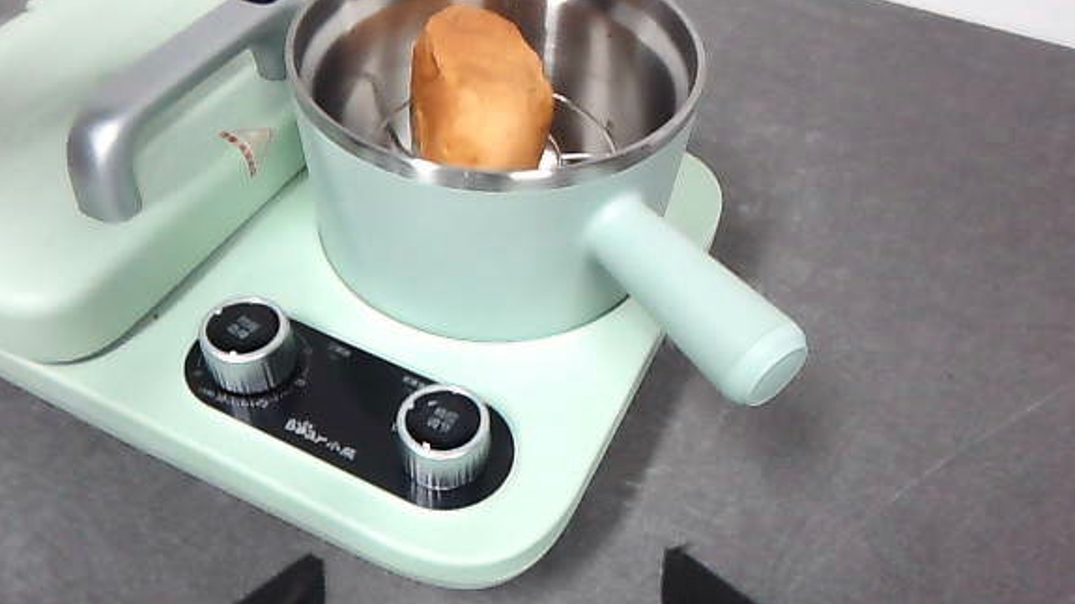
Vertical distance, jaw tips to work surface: 20 cm
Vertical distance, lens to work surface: 32 cm
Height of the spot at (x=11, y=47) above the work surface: 9 cm
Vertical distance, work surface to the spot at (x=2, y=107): 9 cm
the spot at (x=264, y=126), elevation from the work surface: 9 cm
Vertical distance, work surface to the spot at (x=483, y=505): 5 cm
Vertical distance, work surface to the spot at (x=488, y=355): 5 cm
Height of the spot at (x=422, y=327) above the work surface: 6 cm
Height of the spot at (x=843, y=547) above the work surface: 0 cm
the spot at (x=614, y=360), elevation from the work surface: 5 cm
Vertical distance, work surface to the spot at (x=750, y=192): 0 cm
